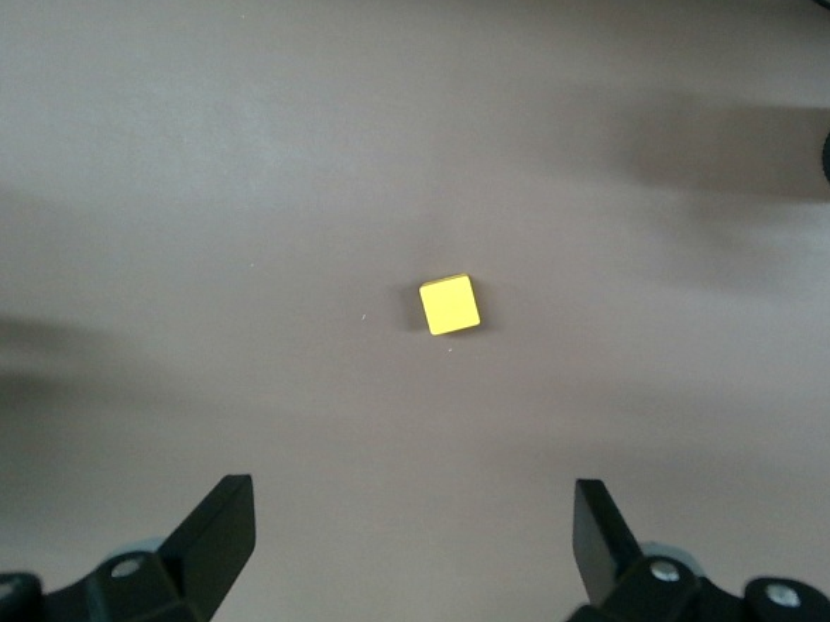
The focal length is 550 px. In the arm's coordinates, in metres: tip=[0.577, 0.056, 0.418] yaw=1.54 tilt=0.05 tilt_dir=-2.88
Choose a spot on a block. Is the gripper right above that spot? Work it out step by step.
Block: pixel (452, 306)
Where the gripper would land: (446, 329)
Offset right in the picture: about 0.006 m
Offset up in the picture: about 0.022 m
Picture right, in the arm's axes = (cos(yaw), sin(yaw)) = (cos(1.54), sin(1.54)) = (0.031, 1.000)
Picture up, in the arm's axes = (-sin(yaw), cos(yaw)) = (-1.000, 0.031)
Move = offset right * picture right + offset up * picture up = 0.006 * (0.031, 1.000) + 0.022 * (-1.000, 0.031) = (-0.022, 0.007) m
New position = tip + move = (0.577, 0.056) + (-0.022, 0.007) = (0.555, 0.063) m
Distance to move = sqrt((-0.022)^2 + 0.007^2) = 0.023 m
Lined up (within 0.02 m)? 0.023 >= 0.02, so no
